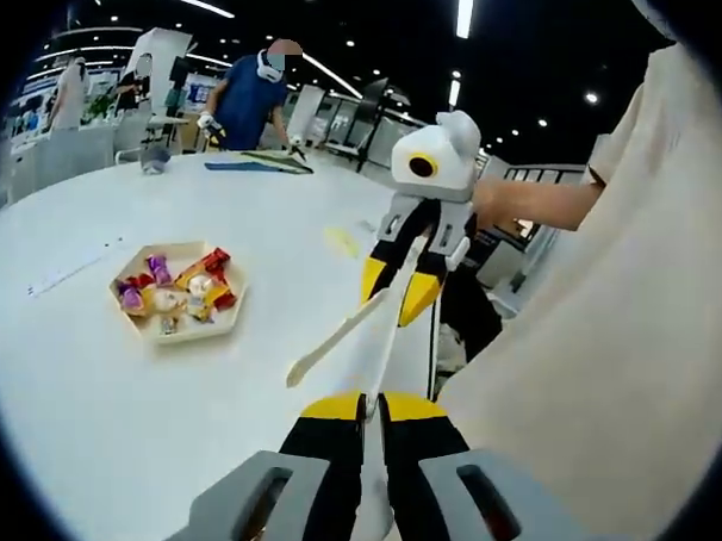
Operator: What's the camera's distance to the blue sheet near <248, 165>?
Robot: around 98.5 centimetres
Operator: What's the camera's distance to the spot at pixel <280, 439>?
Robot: around 20.2 centimetres
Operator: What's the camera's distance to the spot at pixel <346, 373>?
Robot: around 30.8 centimetres
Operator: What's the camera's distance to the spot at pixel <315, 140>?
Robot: around 554.0 centimetres
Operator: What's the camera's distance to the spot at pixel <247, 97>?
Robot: around 106.0 centimetres
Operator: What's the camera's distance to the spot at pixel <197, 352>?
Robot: around 24.1 centimetres
